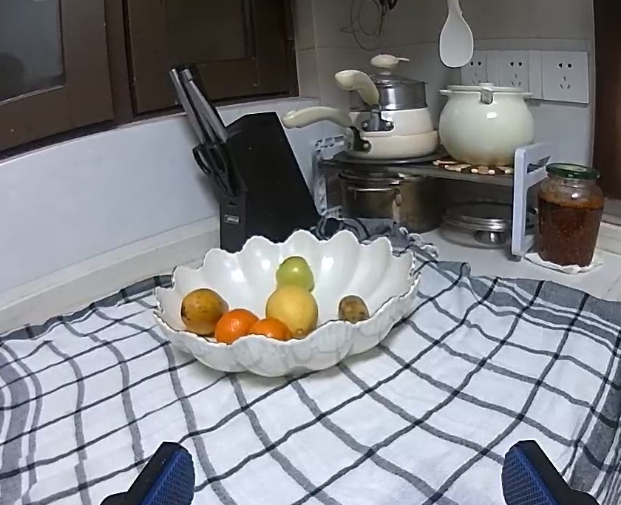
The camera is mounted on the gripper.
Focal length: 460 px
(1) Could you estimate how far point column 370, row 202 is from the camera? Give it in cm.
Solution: 78.4 centimeters from the camera.
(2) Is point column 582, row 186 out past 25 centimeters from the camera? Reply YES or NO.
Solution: YES
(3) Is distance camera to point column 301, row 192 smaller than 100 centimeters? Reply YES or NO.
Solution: YES
